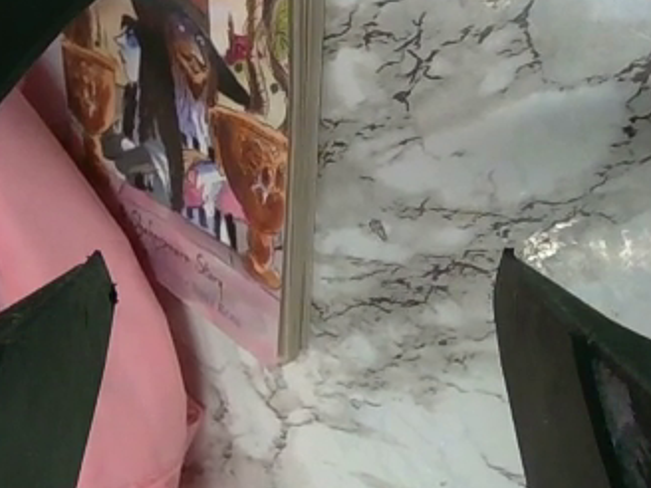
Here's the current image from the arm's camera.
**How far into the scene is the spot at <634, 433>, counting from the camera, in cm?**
8.3 cm

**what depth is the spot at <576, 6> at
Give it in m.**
0.166 m

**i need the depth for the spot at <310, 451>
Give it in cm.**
29.9 cm

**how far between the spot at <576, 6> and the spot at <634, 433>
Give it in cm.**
11.2 cm

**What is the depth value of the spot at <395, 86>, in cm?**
20.7 cm

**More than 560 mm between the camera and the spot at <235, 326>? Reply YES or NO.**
NO

